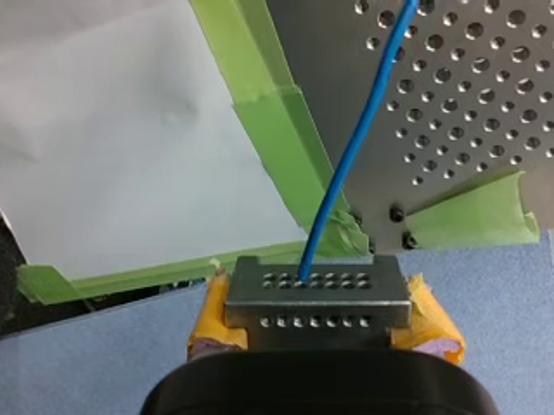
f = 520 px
which farther point (44,118) vs point (83,363): point (83,363)
more distant of point (520,329) / point (251,180): point (520,329)
point (135,246) compared to point (348,294), nearer: point (348,294)
point (393,241) depth value: 383 millimeters
point (83,363) distance from point (251,180): 275 millimeters
Euclidean point (348,294)–point (135,246): 356 millimeters
dist point (393,241) to point (44,118): 260 millimeters
